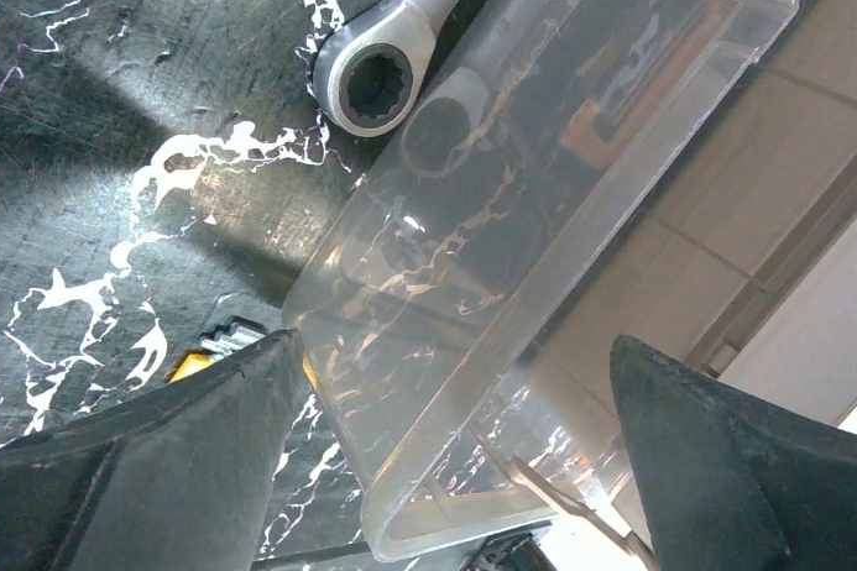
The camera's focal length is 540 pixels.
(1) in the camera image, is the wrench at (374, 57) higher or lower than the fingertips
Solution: higher
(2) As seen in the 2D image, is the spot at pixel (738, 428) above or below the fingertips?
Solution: below
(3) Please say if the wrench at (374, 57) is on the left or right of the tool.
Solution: left
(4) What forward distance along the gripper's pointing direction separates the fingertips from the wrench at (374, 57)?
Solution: 8.7 centimeters
